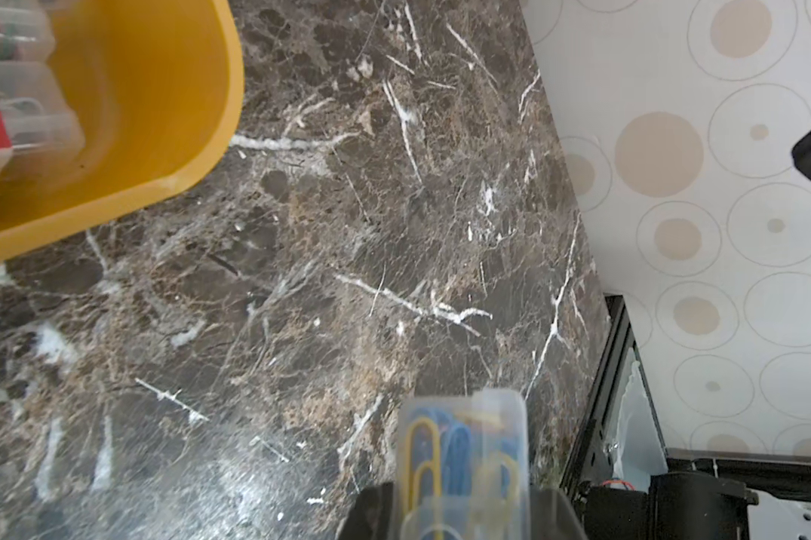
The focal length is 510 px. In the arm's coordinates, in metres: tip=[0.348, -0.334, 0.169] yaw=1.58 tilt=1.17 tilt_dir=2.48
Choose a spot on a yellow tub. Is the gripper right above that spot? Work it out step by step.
Yellow tub: at (150, 57)
Spot straight below the gripper: (458, 512)
Offset right in the picture ≈ -0.022 m
Offset up in the picture ≈ 0.133 m
Picture right, in the arm's axes = (cos(yaw), sin(yaw)) = (cos(1.58), sin(1.58)) = (-0.009, 1.000)
Picture up, in the arm's axes = (-sin(yaw), cos(yaw)) = (-1.000, -0.009)
Move = offset right · picture right + offset up · picture up = -0.022 · (-0.009, 1.000) + 0.133 · (-1.000, -0.009) = (-0.133, -0.023) m
New position = tip + move = (0.348, -0.334) + (-0.133, -0.023) = (0.215, -0.357) m
Distance to move = √((-0.133)² + (-0.023)²) = 0.135 m
Lined up (within 0.02 m)? 0.135 ≥ 0.02, so no
